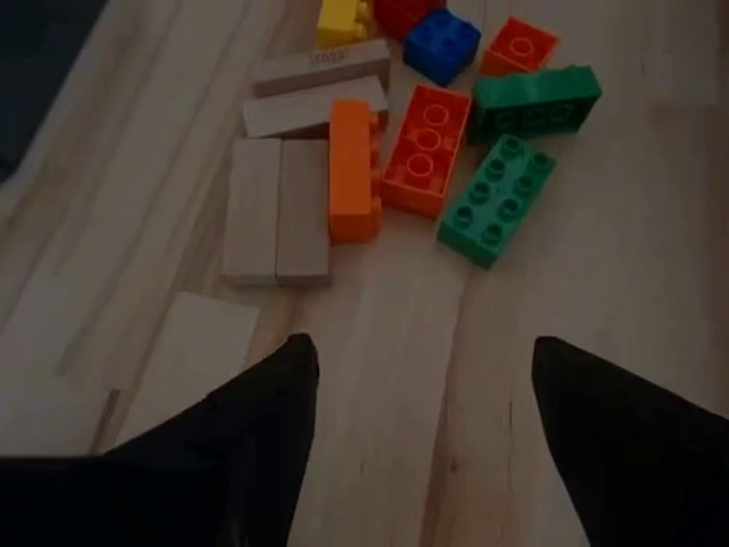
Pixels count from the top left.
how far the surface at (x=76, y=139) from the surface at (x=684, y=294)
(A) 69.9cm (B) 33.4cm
(B) 33.4cm
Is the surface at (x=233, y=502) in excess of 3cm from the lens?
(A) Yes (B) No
(A) Yes
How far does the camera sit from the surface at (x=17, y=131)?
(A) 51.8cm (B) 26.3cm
(B) 26.3cm
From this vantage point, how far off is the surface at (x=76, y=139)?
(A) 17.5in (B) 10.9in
(B) 10.9in
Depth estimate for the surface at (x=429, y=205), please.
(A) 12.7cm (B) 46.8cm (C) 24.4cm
(C) 24.4cm
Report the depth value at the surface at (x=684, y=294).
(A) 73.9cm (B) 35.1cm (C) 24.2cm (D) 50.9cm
(C) 24.2cm
